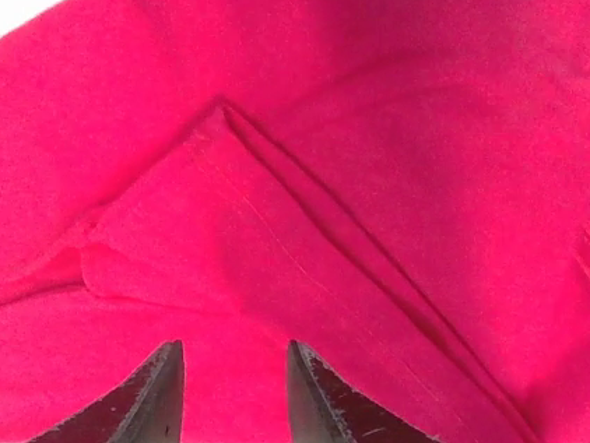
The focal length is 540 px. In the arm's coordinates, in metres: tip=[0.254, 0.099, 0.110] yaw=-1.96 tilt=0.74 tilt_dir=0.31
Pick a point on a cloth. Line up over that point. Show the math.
Cloth: pixel (379, 160)
Going straight down, the gripper lands at: (352, 267)
Error right in the picture ≈ 0.006 m
Error up in the picture ≈ 0.044 m
Picture right, in the arm's axes = (cos(yaw), sin(yaw)) = (cos(-1.96), sin(-1.96)) = (-0.379, -0.925)
Picture up, in the arm's axes = (-sin(yaw), cos(yaw)) = (0.925, -0.379)
Move = error right × picture right + error up × picture up = 0.006 × (-0.379, -0.925) + 0.044 × (0.925, -0.379) = (0.038, -0.022) m
New position = tip + move = (0.254, 0.099) + (0.038, -0.022) = (0.292, 0.077) m
Length of the move = √(0.038² + (-0.022)²) = 0.044 m
Lined up to begin with (within 0.02 m)? 0.044 ≥ 0.02, so no
